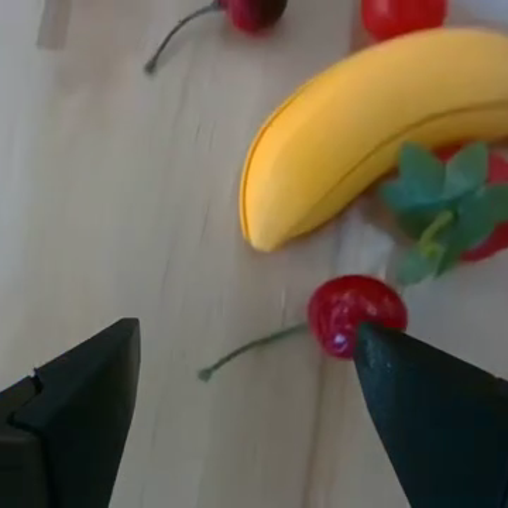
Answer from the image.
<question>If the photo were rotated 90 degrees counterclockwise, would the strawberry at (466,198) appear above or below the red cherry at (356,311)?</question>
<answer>above</answer>
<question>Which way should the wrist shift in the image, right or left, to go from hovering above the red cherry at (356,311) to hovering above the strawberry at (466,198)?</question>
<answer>right</answer>
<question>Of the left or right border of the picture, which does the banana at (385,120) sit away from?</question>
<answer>left</answer>
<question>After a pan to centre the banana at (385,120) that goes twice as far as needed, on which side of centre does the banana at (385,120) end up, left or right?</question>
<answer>left</answer>
